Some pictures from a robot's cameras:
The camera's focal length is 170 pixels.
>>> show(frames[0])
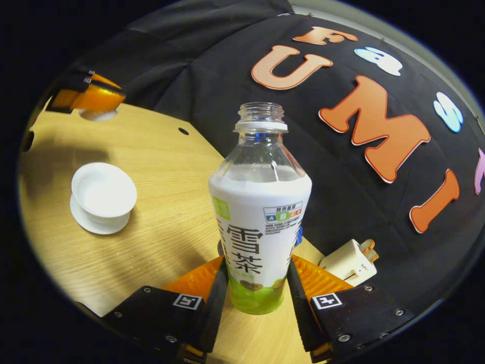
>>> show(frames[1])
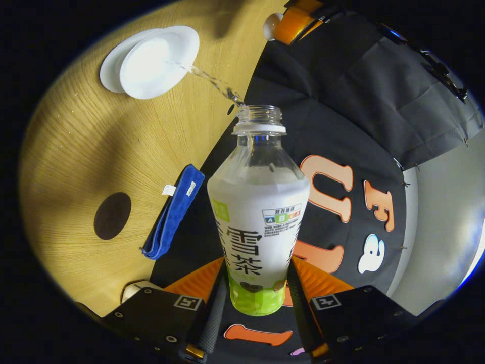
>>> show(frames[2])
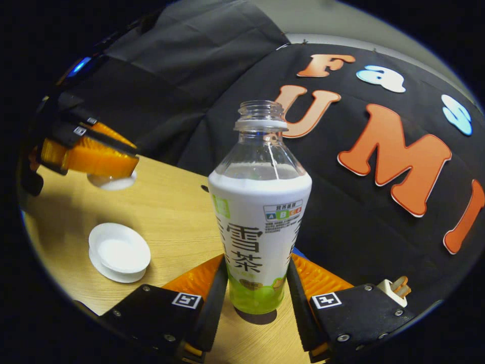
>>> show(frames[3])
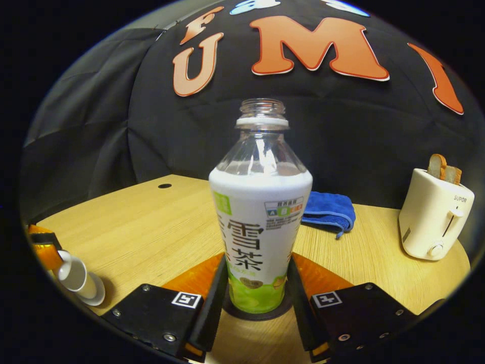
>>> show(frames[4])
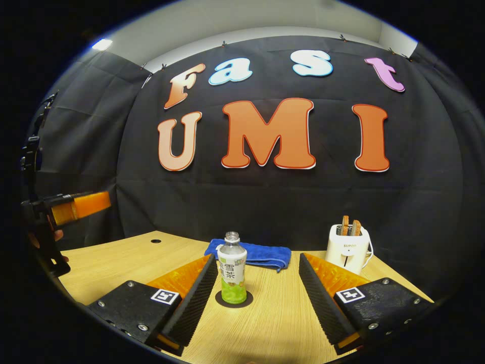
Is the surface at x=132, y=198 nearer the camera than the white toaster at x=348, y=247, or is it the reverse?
white toaster at x=348, y=247
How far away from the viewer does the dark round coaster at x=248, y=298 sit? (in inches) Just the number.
11.5
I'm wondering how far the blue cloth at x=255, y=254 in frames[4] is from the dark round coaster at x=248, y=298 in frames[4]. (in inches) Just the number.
8.1
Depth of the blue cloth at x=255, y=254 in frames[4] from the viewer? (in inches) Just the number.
19.4
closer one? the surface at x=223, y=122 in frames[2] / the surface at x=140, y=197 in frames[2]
surface at x=140, y=197 in frames[2]
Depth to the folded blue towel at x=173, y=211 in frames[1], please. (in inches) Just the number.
15.9
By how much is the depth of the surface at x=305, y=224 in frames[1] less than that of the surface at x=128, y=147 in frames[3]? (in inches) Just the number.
7.0
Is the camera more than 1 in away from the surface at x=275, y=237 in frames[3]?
Yes
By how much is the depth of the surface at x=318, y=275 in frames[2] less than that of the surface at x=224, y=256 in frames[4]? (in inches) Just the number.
6.9
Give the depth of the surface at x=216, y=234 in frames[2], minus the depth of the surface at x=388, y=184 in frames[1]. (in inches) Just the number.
-14.6
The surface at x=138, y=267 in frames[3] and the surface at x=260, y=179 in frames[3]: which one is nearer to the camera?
surface at x=260, y=179 in frames[3]
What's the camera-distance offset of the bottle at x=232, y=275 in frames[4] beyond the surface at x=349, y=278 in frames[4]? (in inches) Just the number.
7.3
